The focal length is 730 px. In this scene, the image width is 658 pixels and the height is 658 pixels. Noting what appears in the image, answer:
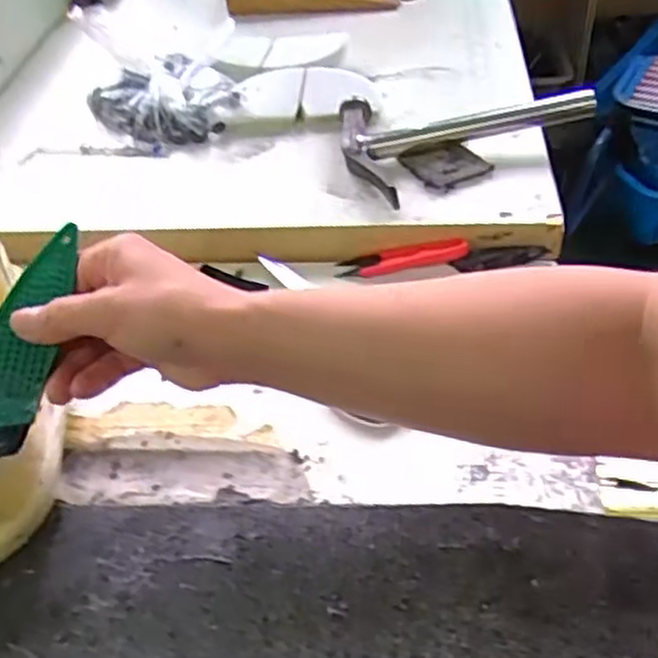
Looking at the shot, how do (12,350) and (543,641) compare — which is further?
(12,350)

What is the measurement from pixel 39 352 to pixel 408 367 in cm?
19.6

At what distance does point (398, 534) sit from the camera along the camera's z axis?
1.300ft

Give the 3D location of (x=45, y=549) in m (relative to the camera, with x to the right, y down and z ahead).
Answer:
(-0.156, 0.121, 0.412)

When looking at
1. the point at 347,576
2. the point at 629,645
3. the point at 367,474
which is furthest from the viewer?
the point at 367,474

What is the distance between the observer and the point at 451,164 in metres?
0.595

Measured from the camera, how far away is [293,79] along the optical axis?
709mm

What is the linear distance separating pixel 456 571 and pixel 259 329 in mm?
161

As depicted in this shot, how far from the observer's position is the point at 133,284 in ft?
1.194

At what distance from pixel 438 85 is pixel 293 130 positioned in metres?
0.167

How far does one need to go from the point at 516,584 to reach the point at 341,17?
2.374 feet

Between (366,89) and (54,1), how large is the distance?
0.497 metres

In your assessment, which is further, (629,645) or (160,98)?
(160,98)

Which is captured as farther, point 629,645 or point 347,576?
point 347,576

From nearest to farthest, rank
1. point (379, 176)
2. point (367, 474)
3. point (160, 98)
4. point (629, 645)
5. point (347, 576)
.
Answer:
point (629, 645)
point (347, 576)
point (367, 474)
point (379, 176)
point (160, 98)

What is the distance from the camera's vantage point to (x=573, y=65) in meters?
2.034

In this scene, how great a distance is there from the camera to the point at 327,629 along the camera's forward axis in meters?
0.365

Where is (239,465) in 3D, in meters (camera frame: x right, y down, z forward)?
(-0.056, 0.085, 0.463)

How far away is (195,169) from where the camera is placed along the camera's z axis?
67.0 centimetres

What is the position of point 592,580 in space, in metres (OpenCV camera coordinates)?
(0.134, 0.128, 0.368)

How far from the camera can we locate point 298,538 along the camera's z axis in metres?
0.400

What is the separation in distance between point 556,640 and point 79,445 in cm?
31.1

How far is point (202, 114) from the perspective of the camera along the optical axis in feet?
2.241
